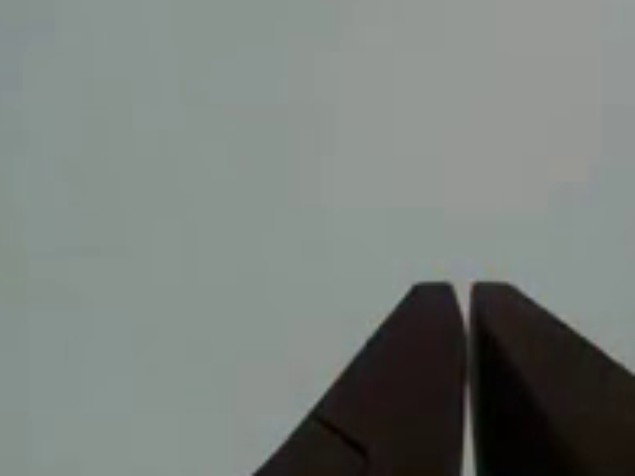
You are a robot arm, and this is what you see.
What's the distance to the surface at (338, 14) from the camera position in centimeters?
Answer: about 36.8 centimeters
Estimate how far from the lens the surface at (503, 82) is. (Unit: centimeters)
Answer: about 35.5 centimeters
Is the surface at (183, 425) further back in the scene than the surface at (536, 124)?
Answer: no
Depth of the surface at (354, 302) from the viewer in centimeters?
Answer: about 31.2 centimeters
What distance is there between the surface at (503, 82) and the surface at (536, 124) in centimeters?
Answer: about 2.0 centimeters
